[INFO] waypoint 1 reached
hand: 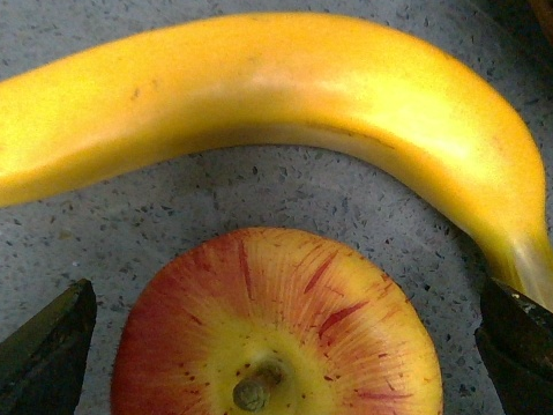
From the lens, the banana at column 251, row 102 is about 12 cm away.
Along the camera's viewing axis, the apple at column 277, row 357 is 8 cm out.
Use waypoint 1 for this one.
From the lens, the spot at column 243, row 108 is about 12 cm away.
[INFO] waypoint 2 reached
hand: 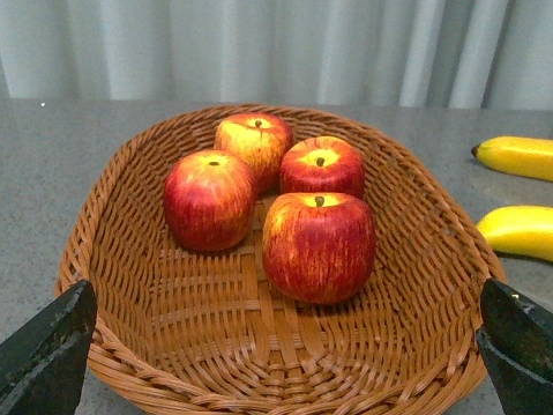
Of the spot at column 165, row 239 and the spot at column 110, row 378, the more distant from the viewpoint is the spot at column 165, row 239.
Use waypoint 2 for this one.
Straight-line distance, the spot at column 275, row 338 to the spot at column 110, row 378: 12 cm.
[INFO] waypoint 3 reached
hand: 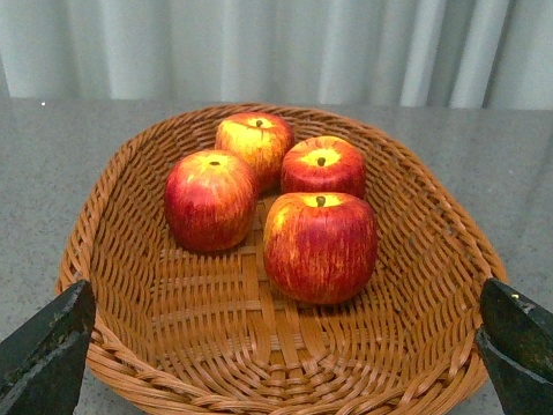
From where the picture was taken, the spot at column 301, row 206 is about 28 cm away.
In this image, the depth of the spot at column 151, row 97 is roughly 67 cm.
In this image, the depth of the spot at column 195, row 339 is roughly 27 cm.
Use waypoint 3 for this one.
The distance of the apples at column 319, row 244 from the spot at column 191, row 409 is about 12 cm.
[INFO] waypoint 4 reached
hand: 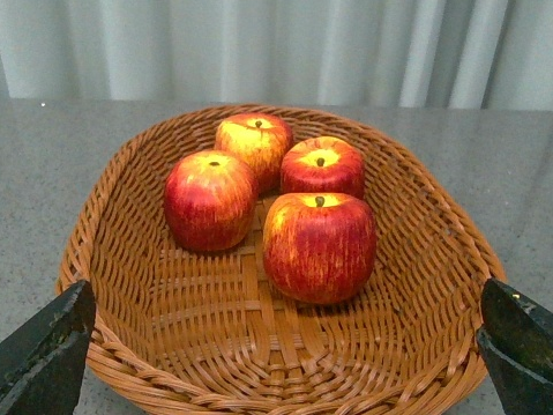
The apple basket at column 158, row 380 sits 18 cm from the camera.
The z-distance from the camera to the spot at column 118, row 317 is 24 cm.
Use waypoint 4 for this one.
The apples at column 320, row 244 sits 26 cm from the camera.
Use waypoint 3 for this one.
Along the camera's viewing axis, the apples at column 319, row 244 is 26 cm out.
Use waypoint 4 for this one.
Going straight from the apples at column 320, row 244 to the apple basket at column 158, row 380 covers 12 cm.
